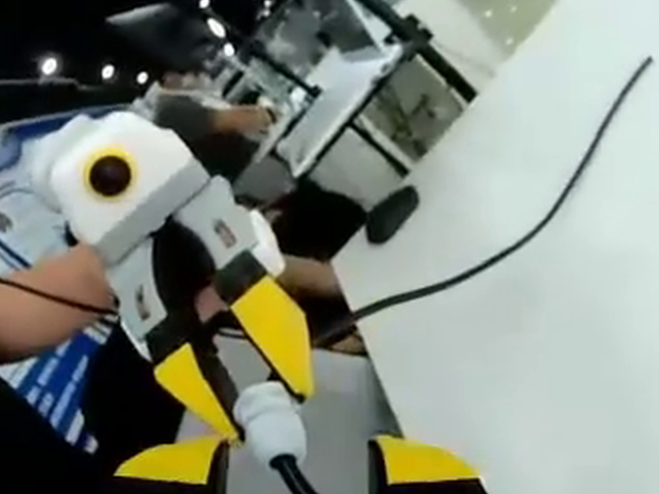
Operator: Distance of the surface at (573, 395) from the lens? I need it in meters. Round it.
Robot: About 0.24 meters from the camera.
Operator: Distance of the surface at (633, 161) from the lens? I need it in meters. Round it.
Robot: About 0.30 meters from the camera.
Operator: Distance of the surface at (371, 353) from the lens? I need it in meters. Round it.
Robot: About 0.45 meters from the camera.
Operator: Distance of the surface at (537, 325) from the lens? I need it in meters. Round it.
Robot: About 0.30 meters from the camera.
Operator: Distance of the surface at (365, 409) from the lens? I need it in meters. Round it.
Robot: About 0.39 meters from the camera.
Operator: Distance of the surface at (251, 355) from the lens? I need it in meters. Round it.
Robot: About 0.40 meters from the camera.
